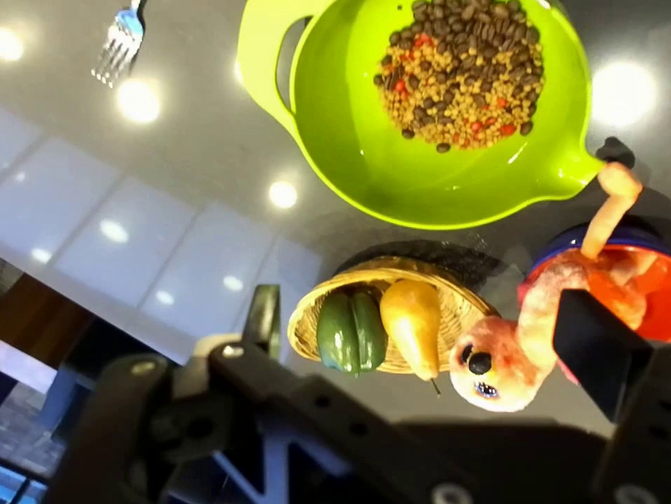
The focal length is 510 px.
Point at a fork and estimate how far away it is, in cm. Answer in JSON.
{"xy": [127, 30], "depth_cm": 44.3}
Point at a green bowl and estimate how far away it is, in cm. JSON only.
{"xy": [426, 190], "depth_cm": 43.7}
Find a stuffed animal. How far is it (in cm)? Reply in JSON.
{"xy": [503, 358], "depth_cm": 42.5}
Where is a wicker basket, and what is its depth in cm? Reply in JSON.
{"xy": [379, 271], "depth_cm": 51.4}
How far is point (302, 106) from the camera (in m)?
0.357
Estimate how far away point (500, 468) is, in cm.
8.5
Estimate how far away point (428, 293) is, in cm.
54.0
